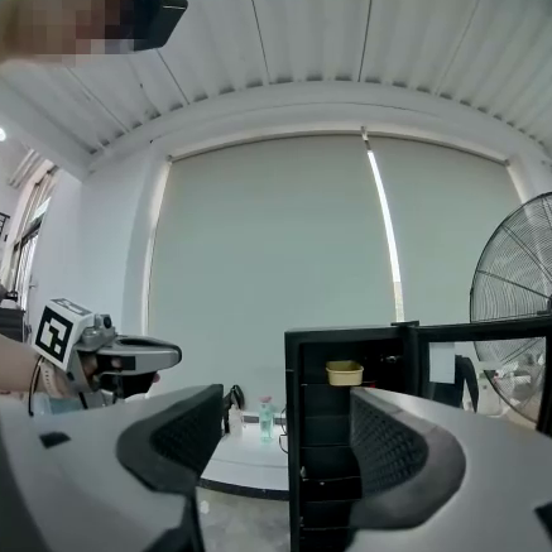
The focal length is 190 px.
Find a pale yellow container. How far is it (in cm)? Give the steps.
Location: (342, 373)
Endpoints: (327, 373), (363, 373)
Apparent span = 363 - 327 = 36 px
Physical span ≈ 11.0 cm
Distance = focal length × physical span / apparent span = 190 × 11.0 / 36 = 58.1 cm
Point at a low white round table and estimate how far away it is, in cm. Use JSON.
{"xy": [249, 459], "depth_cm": 89.6}
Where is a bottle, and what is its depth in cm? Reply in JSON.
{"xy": [265, 420], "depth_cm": 96.3}
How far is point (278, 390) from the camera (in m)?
1.12
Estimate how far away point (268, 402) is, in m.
0.98
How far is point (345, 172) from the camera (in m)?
1.22
